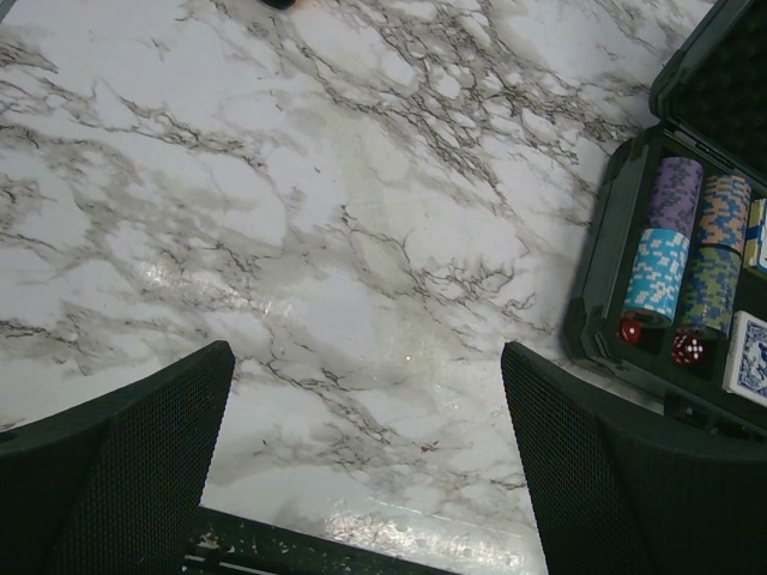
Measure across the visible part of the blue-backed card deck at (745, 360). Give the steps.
Physical size ~ 6.7 cm
Opposite edges: (745, 313), (745, 398)
Apparent size = 398 - 313 = 85 px
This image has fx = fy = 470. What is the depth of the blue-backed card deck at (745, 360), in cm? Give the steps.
Distance from the camera = focal length * physical size / apparent size = 470 * 6.7 / 85 = 37.0 cm
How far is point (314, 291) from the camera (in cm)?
33.1
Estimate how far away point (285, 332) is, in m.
0.321
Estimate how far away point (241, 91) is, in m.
0.339
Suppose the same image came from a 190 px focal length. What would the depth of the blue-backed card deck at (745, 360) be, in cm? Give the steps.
Distance from the camera = focal length * physical size / apparent size = 190 * 6.7 / 85 = 15.0 cm
